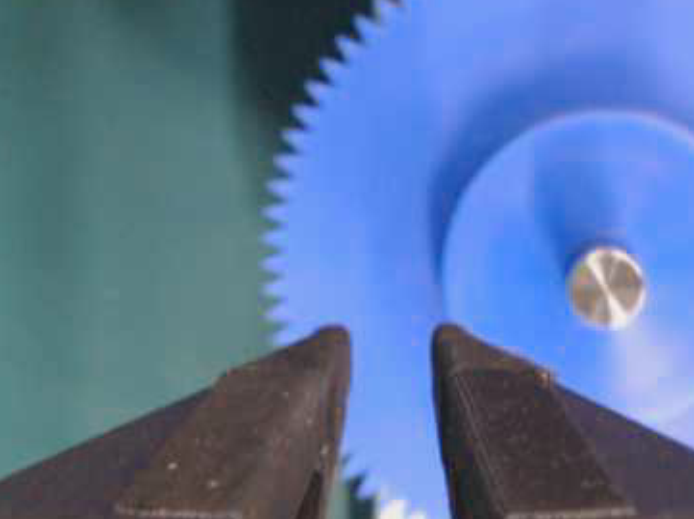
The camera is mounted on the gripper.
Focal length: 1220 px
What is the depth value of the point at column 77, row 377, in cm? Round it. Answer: 27 cm
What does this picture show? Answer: Two dark gripper fingers reach toward a blue toothed wheel with a raised round hub and a shiny metal pin at its center, against a dark green background.
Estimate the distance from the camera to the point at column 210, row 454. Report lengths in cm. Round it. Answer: 11 cm
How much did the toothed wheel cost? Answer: Can't tell from the photo.
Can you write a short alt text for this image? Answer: Close-up of a blue gear with a metal center, seen between two dark gripper fingers.
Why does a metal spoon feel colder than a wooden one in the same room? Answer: Metal conducts heat away from your hand faster than wood does.
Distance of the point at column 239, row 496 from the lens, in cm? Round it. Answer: 10 cm
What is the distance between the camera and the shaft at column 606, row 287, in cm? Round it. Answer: 19 cm
